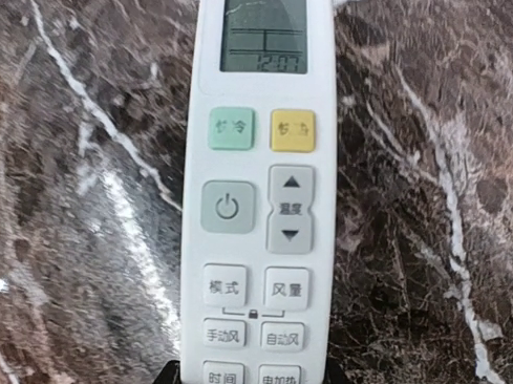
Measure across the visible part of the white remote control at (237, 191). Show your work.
Physical size ≈ 3.4 cm
Opposite edges: (184, 190), (334, 195)
Apparent size = √((334 - 184)² + (195 - 190)²) = 150 px
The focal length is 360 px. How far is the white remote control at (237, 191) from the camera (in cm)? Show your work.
Distance = focal length · physical size / apparent size = 360 · 3.4 / 150 = 8.2 cm
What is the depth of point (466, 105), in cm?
14.3
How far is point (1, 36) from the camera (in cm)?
24.6
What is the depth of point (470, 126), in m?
0.141
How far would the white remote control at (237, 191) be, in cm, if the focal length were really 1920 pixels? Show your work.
Distance = focal length · physical size / apparent size = 1920 · 3.4 / 150 = 43.5 cm
